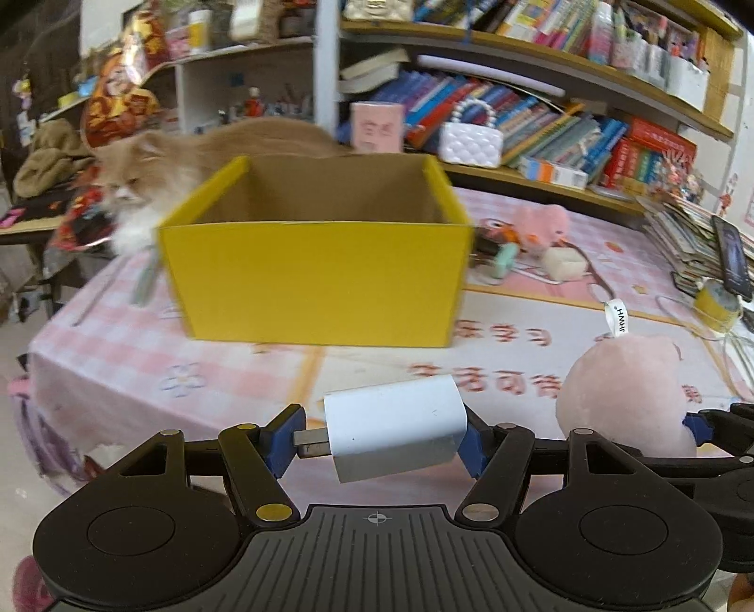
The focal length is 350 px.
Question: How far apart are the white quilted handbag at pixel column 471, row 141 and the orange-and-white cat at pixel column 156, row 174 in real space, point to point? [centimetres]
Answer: My estimate is 56.4 cm.

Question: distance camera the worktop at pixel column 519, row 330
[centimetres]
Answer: 33.2 cm, roughly.

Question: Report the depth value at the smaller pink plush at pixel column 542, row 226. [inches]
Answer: It's roughly 15.7 in from the lens.

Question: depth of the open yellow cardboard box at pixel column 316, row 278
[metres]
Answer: About 0.255 m from the camera.

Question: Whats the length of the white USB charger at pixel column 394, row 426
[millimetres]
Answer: It's about 60 mm long.

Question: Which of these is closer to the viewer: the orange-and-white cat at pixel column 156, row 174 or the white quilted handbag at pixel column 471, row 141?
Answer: The orange-and-white cat, I think.

